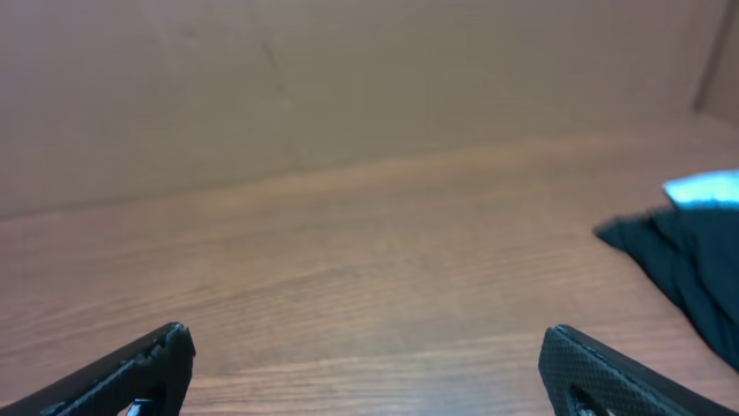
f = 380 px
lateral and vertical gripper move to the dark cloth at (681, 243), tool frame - 11.9 inches right and 4.3 inches down
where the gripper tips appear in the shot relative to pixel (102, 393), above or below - above
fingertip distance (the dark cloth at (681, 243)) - 15.8 inches
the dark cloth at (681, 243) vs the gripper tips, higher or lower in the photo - higher
